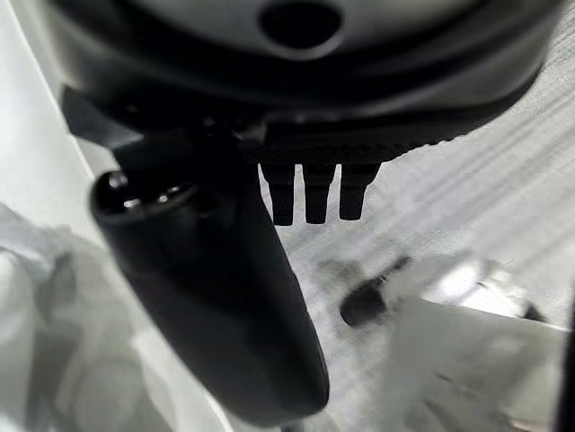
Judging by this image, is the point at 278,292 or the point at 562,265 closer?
the point at 278,292

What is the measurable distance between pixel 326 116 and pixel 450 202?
610mm

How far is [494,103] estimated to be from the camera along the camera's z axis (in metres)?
0.073

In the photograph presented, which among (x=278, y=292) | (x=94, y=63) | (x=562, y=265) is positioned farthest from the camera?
(x=562, y=265)

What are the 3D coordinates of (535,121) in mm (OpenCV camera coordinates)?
(515, -214, 559)

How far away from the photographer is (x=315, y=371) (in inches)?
4.16

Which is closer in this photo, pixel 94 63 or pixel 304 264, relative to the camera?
pixel 94 63

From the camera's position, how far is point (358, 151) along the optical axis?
0.245 ft

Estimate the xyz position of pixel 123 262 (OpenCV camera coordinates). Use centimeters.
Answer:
(-4.0, 0.9, 6.7)

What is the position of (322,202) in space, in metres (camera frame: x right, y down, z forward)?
(0.020, -0.013, 0.154)

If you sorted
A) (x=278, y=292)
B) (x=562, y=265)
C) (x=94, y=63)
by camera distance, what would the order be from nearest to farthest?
1. (x=94, y=63)
2. (x=278, y=292)
3. (x=562, y=265)

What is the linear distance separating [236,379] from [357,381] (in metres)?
0.565

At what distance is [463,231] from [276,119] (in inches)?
24.32

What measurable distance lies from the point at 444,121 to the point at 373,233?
1.793 feet

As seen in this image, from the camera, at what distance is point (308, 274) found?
0.608 meters

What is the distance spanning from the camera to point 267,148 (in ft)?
0.230

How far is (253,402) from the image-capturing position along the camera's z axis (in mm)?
101

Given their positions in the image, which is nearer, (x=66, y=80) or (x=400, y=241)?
(x=66, y=80)

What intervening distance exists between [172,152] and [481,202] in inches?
25.99

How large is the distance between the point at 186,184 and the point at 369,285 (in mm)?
545

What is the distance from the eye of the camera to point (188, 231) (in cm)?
6.4

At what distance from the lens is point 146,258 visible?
6.5 cm

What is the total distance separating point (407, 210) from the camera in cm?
58.3
